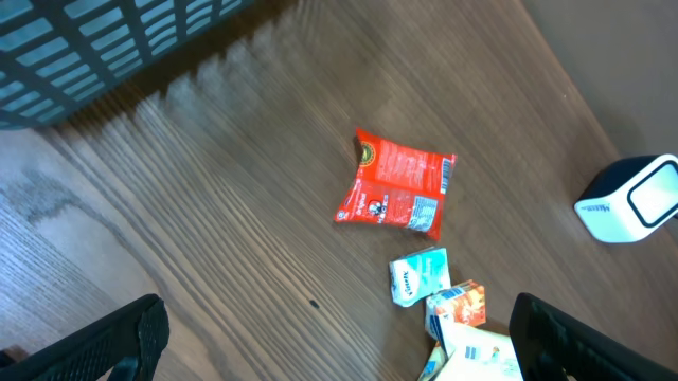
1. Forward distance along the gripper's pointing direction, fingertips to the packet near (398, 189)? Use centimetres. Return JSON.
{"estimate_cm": 27.8}
